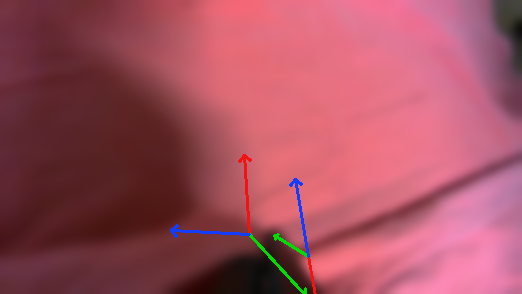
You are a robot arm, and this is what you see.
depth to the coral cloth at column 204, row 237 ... 13.4 cm.
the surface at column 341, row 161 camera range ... 19.9 cm.
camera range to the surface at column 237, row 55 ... 17.8 cm.
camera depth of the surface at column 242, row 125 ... 17.0 cm.
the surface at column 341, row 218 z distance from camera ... 18.8 cm.
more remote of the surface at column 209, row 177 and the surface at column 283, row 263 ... The surface at column 209, row 177.
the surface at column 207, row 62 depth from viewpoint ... 16.8 cm.
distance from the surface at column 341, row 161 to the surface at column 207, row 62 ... 11.8 cm.
